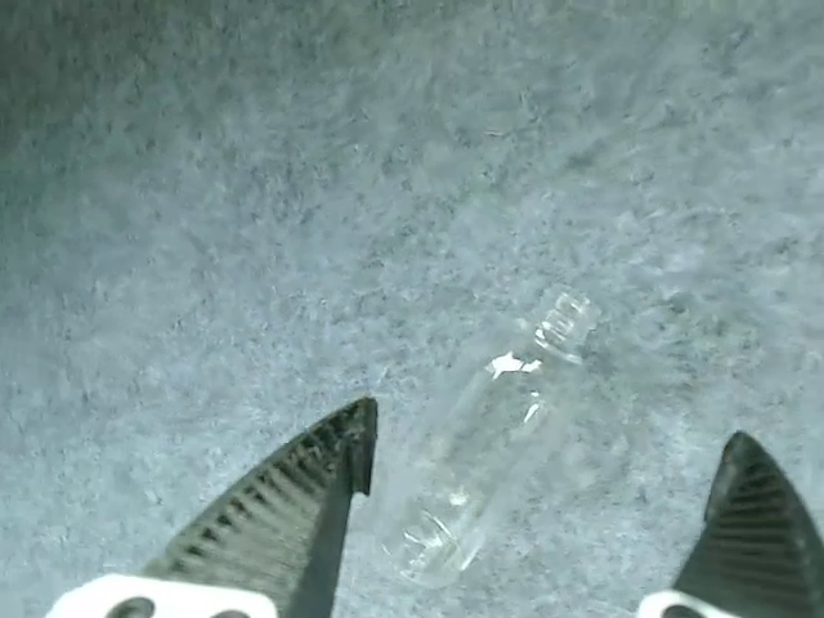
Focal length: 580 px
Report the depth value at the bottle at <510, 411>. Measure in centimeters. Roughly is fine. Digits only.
22
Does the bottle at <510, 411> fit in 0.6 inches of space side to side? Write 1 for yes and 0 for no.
0
